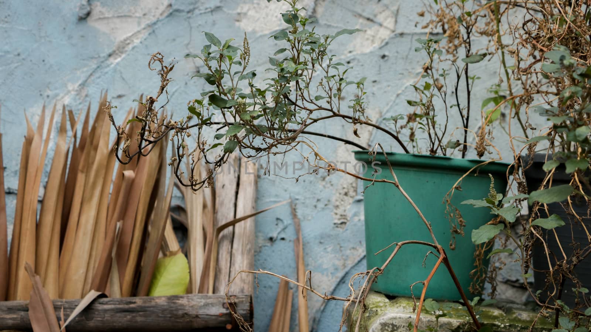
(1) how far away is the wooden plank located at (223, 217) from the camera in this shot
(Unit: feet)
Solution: Close to 4.2 ft.
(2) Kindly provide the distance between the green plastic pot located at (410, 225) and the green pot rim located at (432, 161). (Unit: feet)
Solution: 0.3 ft or so.
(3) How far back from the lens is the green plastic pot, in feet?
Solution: 3.6 ft or so.
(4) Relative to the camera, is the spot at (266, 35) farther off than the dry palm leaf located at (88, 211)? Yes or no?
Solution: yes
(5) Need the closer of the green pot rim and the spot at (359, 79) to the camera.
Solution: Going with the green pot rim.
